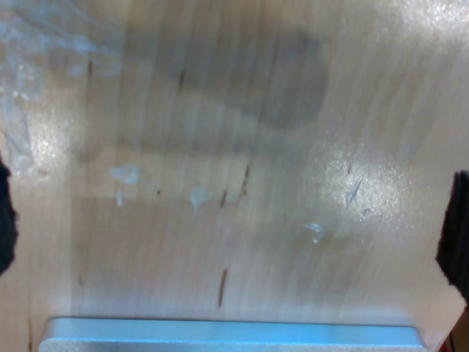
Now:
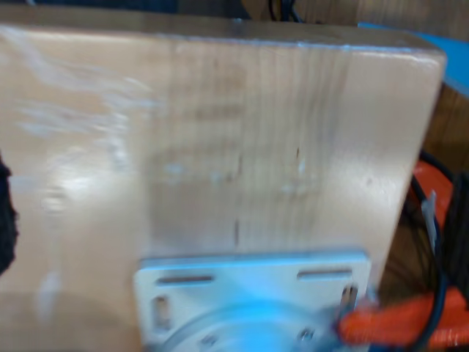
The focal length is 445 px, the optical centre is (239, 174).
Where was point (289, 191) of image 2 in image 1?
[322, 231]
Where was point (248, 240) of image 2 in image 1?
[239, 301]
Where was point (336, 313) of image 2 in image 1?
out of view
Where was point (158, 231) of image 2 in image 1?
[89, 276]
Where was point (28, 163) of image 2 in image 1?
out of view
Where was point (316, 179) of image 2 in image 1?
[371, 217]
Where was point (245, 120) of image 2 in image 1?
[268, 101]
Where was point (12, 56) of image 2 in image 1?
out of view
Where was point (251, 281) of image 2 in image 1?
out of view
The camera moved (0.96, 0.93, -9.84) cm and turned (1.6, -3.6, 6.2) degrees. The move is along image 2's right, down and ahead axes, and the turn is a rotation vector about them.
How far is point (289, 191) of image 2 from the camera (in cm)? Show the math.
In image 1: (322, 231)
Lens distortion: small
Without the rotation = (322, 231) rotated by (-1.6, 3.6, -6.2) degrees = (358, 234)
Disparity in x = 358 - 289 = 69 px
Pixels from centre = 358 - 239 = 119 px
Depth = (focal length × move right - pixels from centre × move ahead) / disparity = (445 × 0.96 - 119 × (-9.84)) / 69 = (427.2 - (-1170.96)) / 69 = 1598.16 / 69 = 23.2 cm
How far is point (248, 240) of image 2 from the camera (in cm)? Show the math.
In image 1: (239, 301)
Lens distortion: small
Without the rotation = (239, 301) rotated by (-1.6, 3.6, -6.2) degrees = (282, 313)
Disparity in y = 313 - 240 = 73 px
Pixels from centre = 313 - 174 = 139 px
Depth = (focal length × move down - pixels from centre × move ahead) / disparity = (445 × 0.93 - 139 × (-9.84)) / 73 = (413.85 - (-1367.76)) / 73 = 1781.61 / 73 = 24.4 cm
